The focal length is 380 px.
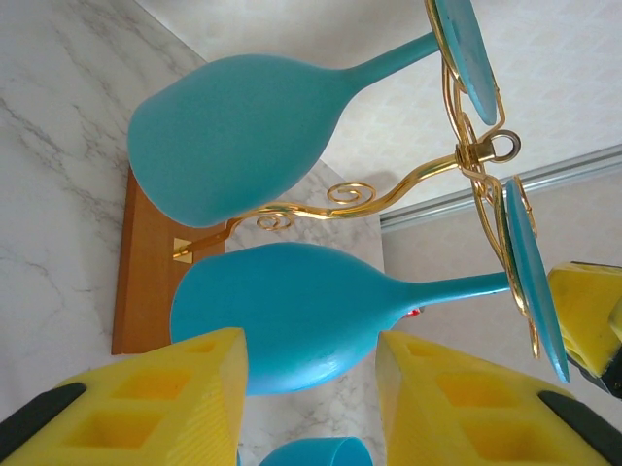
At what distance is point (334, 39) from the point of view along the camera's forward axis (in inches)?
20.08

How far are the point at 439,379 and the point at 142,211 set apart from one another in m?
0.366

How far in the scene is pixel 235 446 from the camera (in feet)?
0.274

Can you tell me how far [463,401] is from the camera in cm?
6.9

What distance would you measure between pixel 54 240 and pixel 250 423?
29.6 cm

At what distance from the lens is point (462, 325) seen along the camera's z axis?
0.813 metres

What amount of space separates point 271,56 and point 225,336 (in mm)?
140

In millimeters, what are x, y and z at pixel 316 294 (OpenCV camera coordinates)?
(3, 29, 173)

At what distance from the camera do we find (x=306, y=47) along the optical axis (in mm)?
522

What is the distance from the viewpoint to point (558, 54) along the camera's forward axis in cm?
52.9

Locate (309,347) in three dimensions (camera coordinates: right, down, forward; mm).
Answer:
(0, 52, 169)

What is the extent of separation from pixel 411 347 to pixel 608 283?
6.37 inches

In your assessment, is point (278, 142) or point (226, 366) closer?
point (226, 366)

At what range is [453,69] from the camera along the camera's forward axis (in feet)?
0.437

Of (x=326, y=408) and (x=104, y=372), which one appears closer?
(x=104, y=372)

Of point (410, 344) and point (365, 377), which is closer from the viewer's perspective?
point (410, 344)

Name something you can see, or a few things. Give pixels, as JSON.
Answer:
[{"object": "matte teal wine glass", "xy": [281, 316]}]

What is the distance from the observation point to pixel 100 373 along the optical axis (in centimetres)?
6.8
